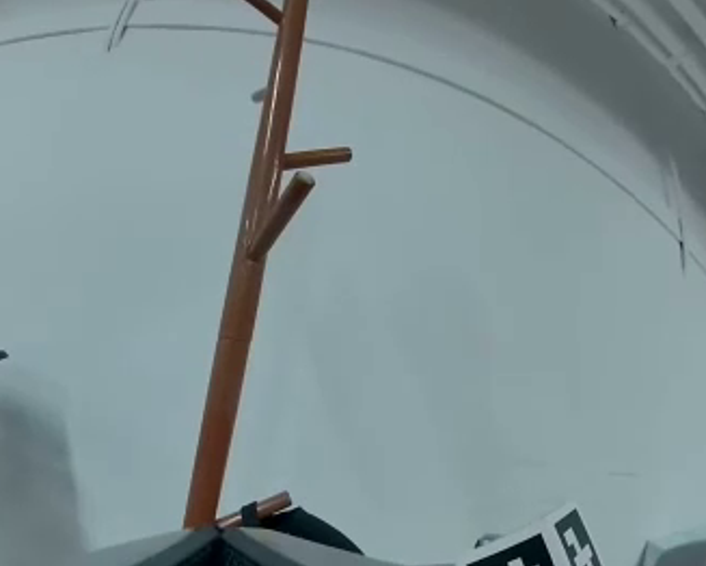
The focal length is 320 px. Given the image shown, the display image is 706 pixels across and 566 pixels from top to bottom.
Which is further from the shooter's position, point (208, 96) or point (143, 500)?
point (208, 96)

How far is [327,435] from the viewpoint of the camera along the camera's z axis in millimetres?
709

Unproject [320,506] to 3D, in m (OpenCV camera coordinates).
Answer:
(-0.042, 0.522, 0.667)

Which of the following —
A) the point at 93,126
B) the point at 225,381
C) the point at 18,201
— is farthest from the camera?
the point at 93,126

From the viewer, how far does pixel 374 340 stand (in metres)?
0.797

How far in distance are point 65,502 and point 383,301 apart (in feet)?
3.086

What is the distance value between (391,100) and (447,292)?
22.08 inches

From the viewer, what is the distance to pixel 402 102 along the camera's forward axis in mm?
991

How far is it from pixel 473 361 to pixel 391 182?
501 millimetres

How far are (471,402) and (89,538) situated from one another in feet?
3.474

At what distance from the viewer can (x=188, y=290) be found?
672mm

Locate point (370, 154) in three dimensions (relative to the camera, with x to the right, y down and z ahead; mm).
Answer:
(56, -336, 907)

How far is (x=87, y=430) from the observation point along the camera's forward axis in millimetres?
512

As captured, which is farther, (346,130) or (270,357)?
(346,130)

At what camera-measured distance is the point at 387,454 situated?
75.2cm

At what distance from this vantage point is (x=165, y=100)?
30.04 inches

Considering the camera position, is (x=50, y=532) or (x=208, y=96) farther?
(x=208, y=96)

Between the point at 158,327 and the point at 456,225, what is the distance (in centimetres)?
80.5

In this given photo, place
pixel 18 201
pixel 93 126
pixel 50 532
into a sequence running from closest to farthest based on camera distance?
1. pixel 50 532
2. pixel 18 201
3. pixel 93 126

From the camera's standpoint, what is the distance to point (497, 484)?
853 mm

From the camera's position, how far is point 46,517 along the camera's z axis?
1.337ft

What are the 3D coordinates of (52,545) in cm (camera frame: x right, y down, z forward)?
(-70.1, 63.9, 39.1)

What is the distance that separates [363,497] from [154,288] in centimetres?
71.8
